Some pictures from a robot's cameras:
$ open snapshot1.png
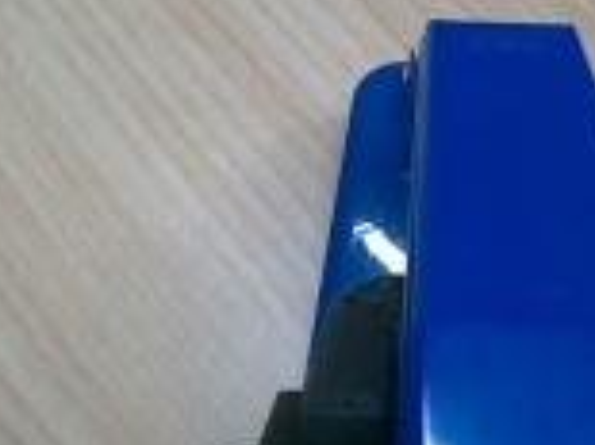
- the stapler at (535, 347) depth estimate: 74 millimetres.
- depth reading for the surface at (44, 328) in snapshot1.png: 137 millimetres.
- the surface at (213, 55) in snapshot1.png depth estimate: 175 millimetres.
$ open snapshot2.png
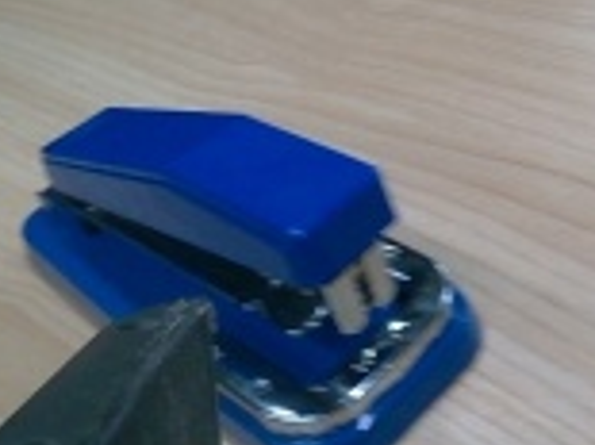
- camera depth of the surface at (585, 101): 244 millimetres.
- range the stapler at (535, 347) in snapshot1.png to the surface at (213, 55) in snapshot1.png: 117 millimetres.
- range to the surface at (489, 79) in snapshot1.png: 113 millimetres.
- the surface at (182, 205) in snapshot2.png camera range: 172 millimetres.
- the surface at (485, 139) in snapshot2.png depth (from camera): 243 millimetres.
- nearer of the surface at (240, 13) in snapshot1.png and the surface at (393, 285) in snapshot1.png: The surface at (393, 285) in snapshot1.png.
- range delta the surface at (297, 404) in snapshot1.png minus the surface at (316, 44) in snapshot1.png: -91 millimetres.
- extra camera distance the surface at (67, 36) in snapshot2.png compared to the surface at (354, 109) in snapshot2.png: 96 millimetres.
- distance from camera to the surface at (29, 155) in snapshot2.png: 303 millimetres.
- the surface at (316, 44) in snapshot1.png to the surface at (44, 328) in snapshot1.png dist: 80 millimetres.
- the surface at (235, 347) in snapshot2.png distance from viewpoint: 184 millimetres.
